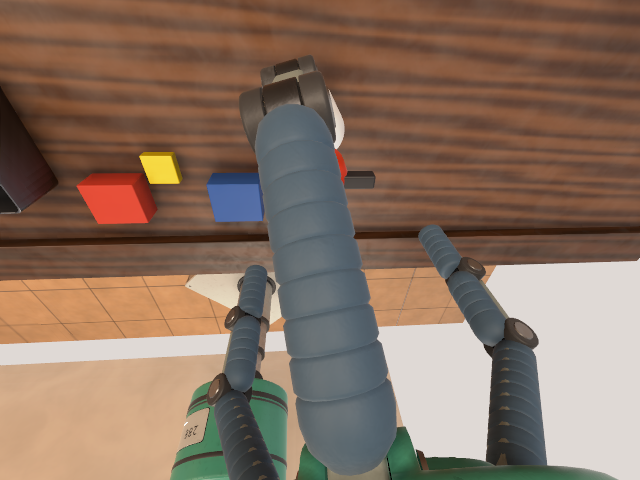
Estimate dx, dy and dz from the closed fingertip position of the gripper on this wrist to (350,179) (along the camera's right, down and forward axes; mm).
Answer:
(19, -31, 52)

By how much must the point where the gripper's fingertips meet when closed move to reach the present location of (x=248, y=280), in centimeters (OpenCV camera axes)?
(-5.4, 4.5, 1.1)

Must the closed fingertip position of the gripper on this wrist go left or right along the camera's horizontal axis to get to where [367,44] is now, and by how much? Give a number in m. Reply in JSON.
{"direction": "right", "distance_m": 0.060}

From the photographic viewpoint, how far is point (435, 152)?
0.494 meters

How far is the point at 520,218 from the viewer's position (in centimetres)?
60.3

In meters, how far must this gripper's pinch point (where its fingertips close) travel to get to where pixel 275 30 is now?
0.332

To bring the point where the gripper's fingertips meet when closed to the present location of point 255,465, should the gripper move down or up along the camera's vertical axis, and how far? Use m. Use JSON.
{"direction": "down", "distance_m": 0.098}

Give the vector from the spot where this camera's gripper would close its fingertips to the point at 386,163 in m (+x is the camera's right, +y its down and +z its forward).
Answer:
(0.114, -0.119, 0.326)

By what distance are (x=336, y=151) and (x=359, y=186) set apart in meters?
0.037

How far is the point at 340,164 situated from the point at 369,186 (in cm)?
3.1

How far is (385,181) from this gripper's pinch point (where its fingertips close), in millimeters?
379

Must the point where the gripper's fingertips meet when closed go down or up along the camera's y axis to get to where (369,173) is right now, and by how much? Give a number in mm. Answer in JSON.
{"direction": "up", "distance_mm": 37}

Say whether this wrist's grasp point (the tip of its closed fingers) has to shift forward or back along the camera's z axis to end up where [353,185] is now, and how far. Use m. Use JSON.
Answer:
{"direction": "forward", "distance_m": 0.055}

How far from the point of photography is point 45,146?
17.39 inches

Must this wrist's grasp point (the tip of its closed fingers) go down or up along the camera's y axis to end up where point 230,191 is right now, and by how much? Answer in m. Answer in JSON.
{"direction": "up", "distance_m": 0.063}

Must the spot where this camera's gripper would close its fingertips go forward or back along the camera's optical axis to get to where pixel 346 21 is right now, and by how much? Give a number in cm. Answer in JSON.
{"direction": "forward", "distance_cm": 19.5}

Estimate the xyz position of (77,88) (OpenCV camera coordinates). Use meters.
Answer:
(-0.345, -0.215, 0.396)

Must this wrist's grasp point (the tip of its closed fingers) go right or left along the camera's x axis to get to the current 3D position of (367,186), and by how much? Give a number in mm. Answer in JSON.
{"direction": "right", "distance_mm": 33}

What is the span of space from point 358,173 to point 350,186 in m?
0.012

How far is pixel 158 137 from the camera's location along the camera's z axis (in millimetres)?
445
